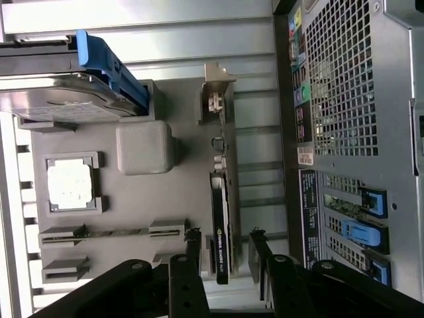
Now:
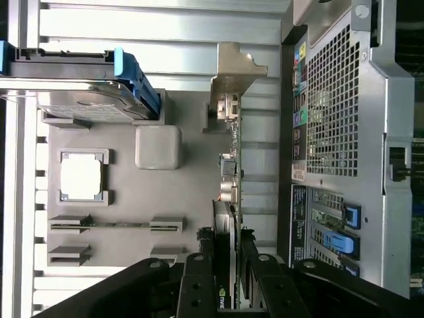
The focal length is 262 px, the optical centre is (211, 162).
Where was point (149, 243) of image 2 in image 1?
[150, 250]
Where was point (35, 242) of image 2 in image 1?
[29, 258]
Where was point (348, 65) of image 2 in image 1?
[356, 24]
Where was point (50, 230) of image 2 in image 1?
[42, 245]
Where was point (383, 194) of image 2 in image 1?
[416, 174]
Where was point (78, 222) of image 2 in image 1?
[71, 233]
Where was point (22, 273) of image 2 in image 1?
[19, 293]
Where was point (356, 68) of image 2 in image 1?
[367, 25]
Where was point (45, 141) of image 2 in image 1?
[26, 150]
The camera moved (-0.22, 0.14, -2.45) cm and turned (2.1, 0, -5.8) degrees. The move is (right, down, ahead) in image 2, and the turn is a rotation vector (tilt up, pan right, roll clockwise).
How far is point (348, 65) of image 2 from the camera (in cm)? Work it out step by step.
Same point in image 1: (356, 24)
Lens distortion: small
With the camera's turn undone = (356, 24) rotated by (-2.1, 0, 5.8) degrees = (366, 51)
Shift in x = 366 − 348 = 18 px
Pixels from centre = 366 − 211 = 155 px
Depth = (focal length × move right − pixels from centre × move ahead) / shift = (262 × (-0.22) − 155 × (-2.45)) / 18 = (-57.64 − (-379.75)) / 18 = 322.11 / 18 = 17.9 cm
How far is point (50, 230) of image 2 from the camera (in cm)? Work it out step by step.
Same point in image 1: (42, 245)
Lens distortion: small
With the camera's turn undone = (42, 245) rotated by (-2.1, 0, 5.8) degrees = (32, 238)
Shift in x = 32 − 50 = -18 px
Pixels from centre = 32 − 211 = -179 px
Depth = (focal length × move right − pixels from centre × move ahead) / shift = (262 × (-0.22) − (-179) × (-2.45)) / (-18) = (-57.64 − 438.55) / (-18) = -496.19 / (-18) = 27.6 cm
